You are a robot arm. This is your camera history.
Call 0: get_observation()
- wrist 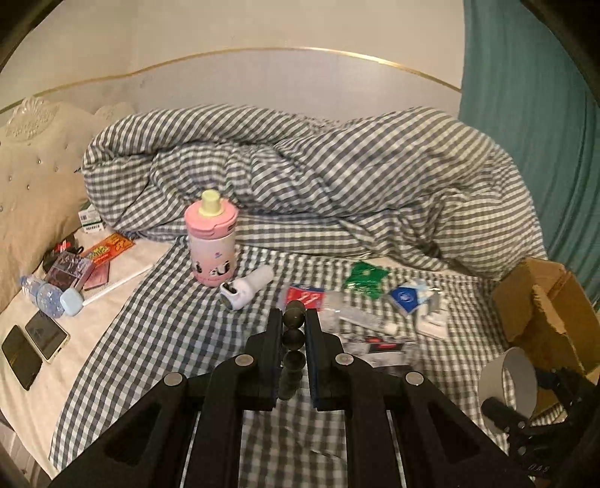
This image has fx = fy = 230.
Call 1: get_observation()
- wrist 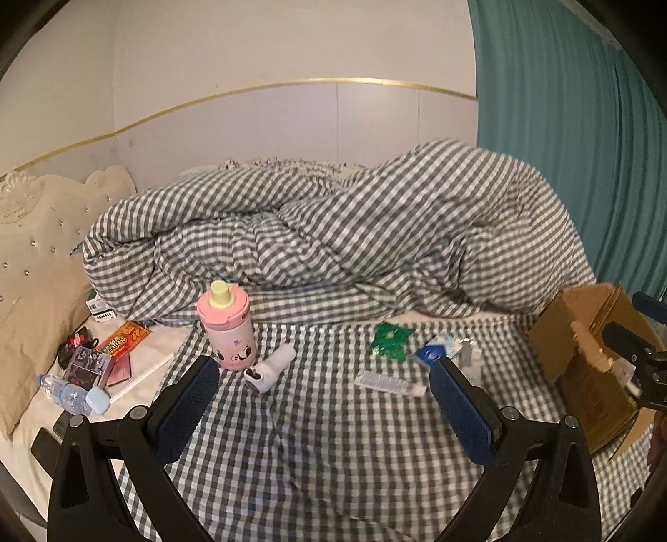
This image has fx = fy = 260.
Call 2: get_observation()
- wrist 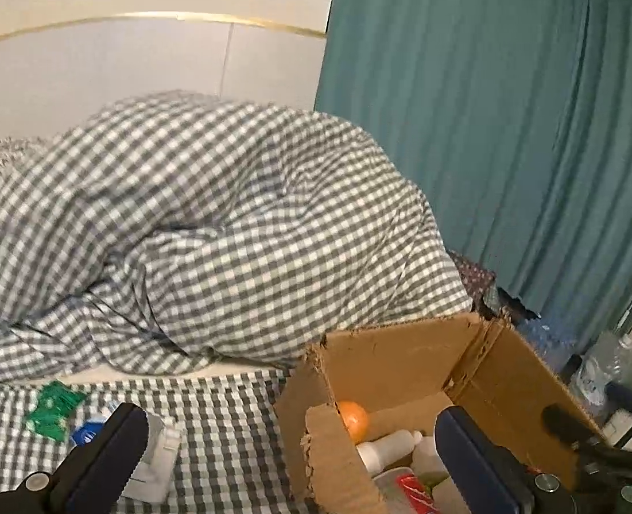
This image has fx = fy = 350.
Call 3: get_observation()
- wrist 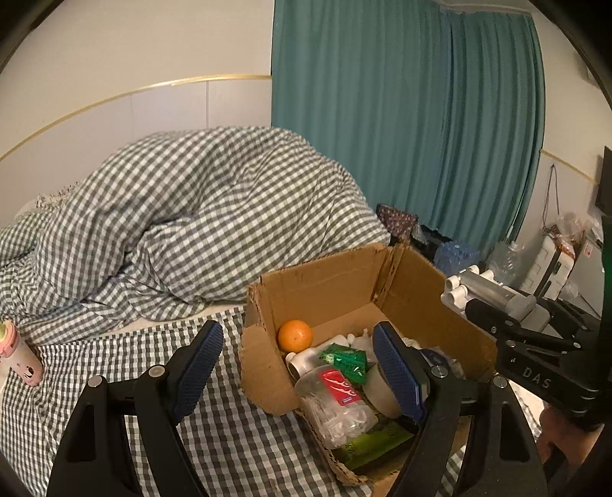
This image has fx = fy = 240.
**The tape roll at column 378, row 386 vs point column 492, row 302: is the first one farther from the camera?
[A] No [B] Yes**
B

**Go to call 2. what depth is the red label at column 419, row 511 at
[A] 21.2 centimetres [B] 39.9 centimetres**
A

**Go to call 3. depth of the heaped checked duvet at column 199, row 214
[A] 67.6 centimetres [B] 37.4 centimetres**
B

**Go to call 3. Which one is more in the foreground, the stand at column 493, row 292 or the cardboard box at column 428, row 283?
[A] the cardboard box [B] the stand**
B

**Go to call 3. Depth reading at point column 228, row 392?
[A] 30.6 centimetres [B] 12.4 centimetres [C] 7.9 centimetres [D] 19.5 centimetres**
A

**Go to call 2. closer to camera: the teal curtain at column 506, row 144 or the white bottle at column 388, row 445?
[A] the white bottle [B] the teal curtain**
A

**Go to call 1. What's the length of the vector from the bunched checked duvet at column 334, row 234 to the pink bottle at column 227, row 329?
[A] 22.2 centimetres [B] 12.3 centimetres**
A

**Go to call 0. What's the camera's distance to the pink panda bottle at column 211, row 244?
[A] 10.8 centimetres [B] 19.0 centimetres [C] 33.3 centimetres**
C

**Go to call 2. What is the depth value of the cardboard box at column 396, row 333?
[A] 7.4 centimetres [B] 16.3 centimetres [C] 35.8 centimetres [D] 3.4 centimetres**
C

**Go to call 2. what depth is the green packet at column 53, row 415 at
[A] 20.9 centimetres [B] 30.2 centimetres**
B

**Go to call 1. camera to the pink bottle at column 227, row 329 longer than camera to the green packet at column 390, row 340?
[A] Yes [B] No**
B

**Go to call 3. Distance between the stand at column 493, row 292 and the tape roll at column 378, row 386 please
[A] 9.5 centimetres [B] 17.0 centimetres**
B

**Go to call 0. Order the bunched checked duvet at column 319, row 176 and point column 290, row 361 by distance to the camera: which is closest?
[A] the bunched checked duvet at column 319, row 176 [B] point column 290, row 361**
B

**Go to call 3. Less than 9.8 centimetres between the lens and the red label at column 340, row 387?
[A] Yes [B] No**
B

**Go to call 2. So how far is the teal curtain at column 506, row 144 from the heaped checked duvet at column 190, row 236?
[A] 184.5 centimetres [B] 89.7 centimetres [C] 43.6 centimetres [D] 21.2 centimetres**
A

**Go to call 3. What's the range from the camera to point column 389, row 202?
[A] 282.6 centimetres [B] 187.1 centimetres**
B

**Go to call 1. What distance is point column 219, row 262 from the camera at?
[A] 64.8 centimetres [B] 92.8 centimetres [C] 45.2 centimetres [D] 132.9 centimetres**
C

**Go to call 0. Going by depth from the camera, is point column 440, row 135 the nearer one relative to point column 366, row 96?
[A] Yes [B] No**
A

